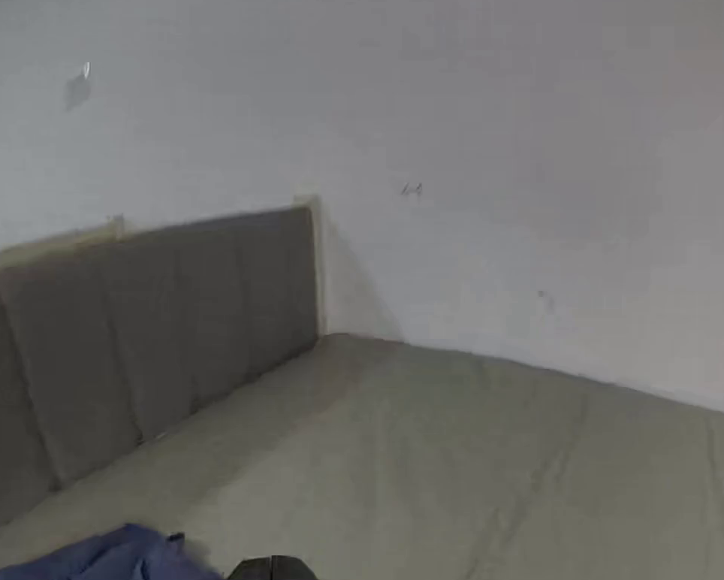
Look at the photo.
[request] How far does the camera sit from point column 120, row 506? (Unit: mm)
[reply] 461 mm
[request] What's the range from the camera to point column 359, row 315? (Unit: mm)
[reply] 1167 mm
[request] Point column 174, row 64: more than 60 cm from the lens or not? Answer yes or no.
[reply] Yes
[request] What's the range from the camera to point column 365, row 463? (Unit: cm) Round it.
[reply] 59 cm
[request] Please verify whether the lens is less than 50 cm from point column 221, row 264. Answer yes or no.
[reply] No
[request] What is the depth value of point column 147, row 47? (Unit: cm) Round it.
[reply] 123 cm
